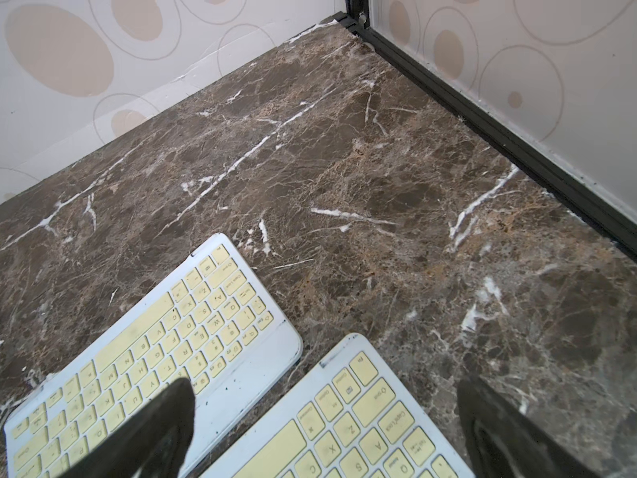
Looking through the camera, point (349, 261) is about twenty-four centimetres away.
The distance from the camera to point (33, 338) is twenty-nine centimetres.
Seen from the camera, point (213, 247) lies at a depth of twenty-seven centimetres.
